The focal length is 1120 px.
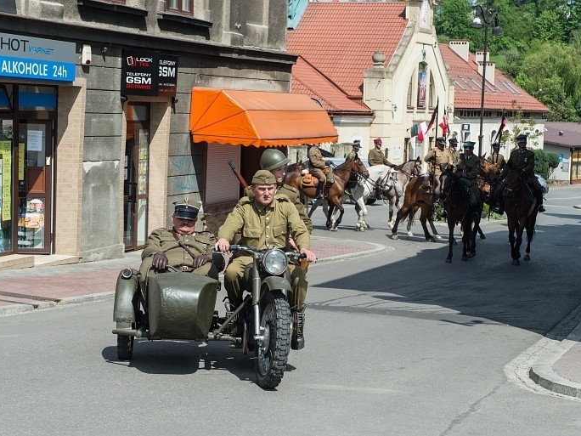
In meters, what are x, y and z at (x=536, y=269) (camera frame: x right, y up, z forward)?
(4.93, -1.04, 22.36)

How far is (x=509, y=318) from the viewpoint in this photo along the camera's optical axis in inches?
611

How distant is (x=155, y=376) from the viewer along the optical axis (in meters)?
9.87

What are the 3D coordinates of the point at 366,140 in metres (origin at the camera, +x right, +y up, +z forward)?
(3.88, 3.94, 57.02)

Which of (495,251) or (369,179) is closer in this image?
(495,251)

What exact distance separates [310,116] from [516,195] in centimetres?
563

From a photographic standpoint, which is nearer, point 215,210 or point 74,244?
point 74,244

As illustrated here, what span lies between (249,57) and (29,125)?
7703mm

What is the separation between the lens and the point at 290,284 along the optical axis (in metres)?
9.59

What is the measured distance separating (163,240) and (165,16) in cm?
1182

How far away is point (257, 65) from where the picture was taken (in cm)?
2632

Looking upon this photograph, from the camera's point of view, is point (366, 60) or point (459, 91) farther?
point (459, 91)

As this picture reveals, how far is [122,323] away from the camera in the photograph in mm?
10168

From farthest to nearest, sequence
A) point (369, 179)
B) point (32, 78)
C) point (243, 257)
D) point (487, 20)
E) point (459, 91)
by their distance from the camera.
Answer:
point (459, 91) > point (487, 20) > point (369, 179) > point (32, 78) > point (243, 257)

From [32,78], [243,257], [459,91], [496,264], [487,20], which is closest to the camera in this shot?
[243,257]

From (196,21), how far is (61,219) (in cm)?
569

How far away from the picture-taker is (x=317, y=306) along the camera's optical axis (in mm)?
15770

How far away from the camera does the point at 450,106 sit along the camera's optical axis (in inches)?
2619

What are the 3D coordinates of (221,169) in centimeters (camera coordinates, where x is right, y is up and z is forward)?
(-160, 112, 2591)

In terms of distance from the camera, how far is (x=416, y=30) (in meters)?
61.0

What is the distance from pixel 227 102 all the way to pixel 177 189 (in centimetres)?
207

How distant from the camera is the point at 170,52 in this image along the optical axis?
22109 millimetres

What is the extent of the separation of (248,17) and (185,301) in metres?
16.9
